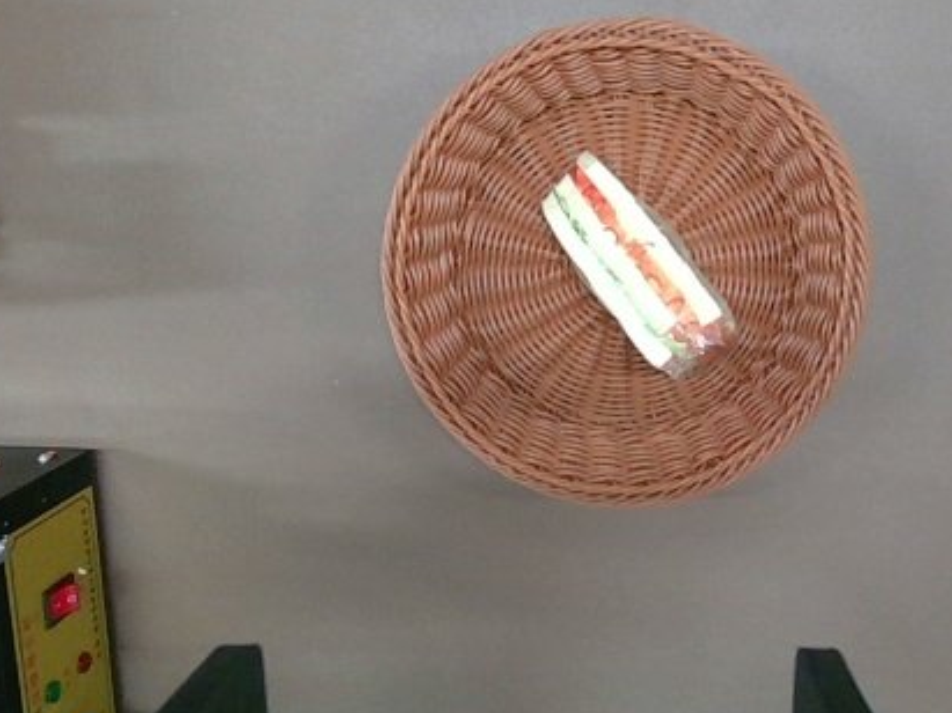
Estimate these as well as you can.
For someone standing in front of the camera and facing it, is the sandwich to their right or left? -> Left.
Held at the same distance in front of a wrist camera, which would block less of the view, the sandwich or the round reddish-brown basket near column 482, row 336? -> The sandwich.
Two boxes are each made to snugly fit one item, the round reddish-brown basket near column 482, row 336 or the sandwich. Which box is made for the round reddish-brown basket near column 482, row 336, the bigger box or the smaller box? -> The bigger box.
